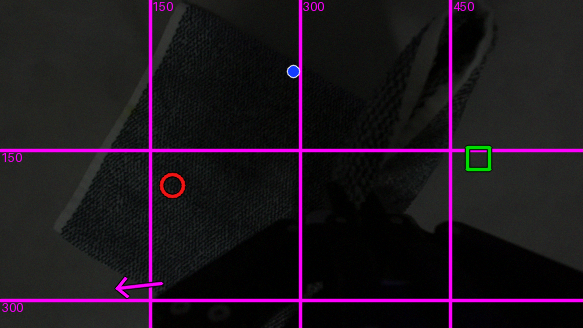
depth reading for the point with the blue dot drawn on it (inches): 11.7
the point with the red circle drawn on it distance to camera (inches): 11.6
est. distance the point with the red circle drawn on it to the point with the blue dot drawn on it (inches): 5.7
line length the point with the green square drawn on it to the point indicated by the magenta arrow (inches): 14.1
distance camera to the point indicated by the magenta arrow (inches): 12.2
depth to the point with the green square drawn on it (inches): 13.1
